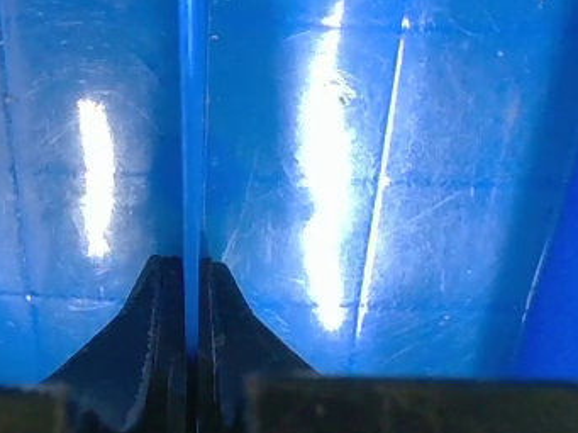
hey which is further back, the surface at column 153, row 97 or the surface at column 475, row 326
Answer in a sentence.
When the surface at column 153, row 97 and the surface at column 475, row 326 are compared by camera distance, the farther is the surface at column 475, row 326.
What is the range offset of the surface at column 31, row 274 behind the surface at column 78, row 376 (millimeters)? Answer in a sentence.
How much farther the surface at column 31, row 274 is than the surface at column 78, row 376 from the camera: 100 millimeters.
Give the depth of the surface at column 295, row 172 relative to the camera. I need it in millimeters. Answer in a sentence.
The camera depth at the surface at column 295, row 172 is 182 millimeters.
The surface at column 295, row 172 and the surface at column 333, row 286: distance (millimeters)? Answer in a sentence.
As the crow flies, the surface at column 295, row 172 to the surface at column 333, row 286 is 37 millimeters.
